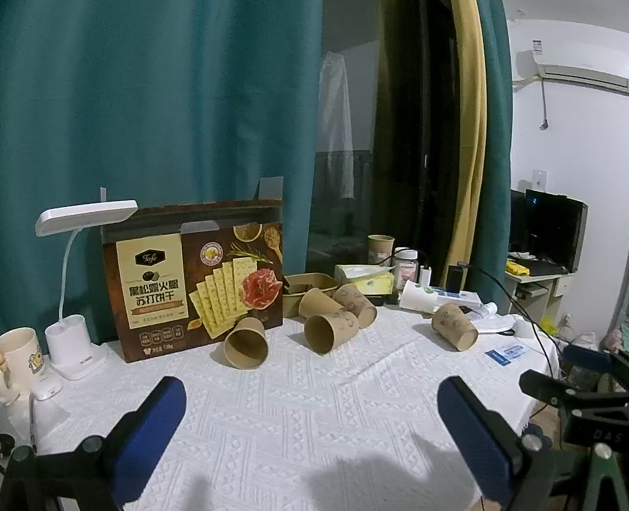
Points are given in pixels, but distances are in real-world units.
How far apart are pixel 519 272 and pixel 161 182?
1.41 metres

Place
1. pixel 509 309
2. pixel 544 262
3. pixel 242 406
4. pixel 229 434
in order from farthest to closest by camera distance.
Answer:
pixel 544 262 → pixel 509 309 → pixel 242 406 → pixel 229 434

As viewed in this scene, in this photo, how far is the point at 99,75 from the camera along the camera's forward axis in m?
0.38

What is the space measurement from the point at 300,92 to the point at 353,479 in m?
0.69

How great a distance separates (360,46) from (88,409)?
1.84m

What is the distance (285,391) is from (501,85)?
1460mm

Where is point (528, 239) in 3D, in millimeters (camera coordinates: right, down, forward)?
(1435, -151, 1647)

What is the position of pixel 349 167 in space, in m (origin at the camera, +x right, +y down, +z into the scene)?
(0.188, -0.478, 1.564)

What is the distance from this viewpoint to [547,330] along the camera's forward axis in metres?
1.51

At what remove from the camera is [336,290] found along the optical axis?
69.0 centimetres

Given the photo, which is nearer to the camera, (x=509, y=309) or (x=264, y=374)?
(x=264, y=374)

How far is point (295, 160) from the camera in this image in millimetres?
649

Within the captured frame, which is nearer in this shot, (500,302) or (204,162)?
(204,162)

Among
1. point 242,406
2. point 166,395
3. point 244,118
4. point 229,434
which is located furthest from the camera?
point 244,118

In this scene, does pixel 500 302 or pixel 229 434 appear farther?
pixel 500 302

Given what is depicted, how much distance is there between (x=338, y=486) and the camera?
25.3 centimetres

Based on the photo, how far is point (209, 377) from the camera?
43.6 cm

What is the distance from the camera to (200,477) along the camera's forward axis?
0.25 m

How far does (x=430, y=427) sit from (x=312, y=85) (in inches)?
26.86

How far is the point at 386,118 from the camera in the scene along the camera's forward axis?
54.26 inches

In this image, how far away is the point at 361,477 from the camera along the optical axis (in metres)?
0.27

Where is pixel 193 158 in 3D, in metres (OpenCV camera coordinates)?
(-0.249, -0.209, 0.570)

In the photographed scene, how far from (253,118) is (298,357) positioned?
0.50 meters
